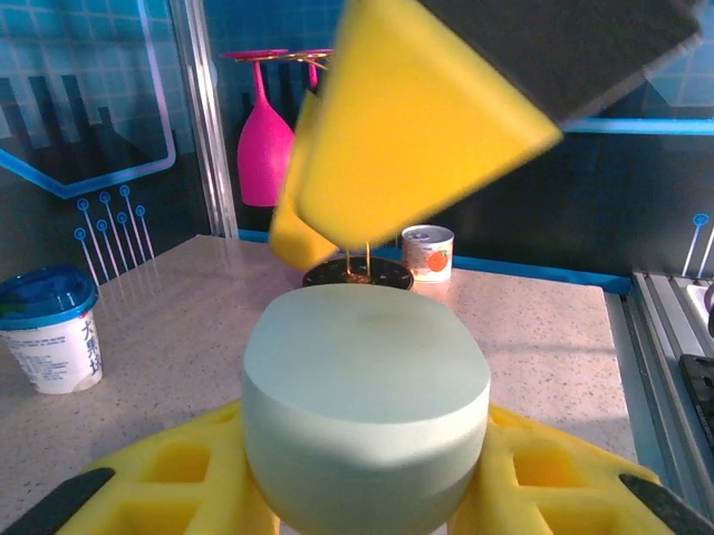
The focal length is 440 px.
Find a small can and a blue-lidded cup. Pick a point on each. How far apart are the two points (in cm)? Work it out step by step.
Small can: pixel (427, 251), depth ≈ 60.3 cm
Blue-lidded cup: pixel (45, 330), depth ≈ 39.1 cm
Offset across the image ≈ 39.0 cm
Depth offset = 60.3 - 39.1 = 21.2 cm
Distance = √(offset across the image² + depth offset²) = √(39.0² + 21.2²) = 44.4 cm
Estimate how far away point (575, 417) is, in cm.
38.4
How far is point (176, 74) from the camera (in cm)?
74.4
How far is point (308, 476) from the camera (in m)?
0.06
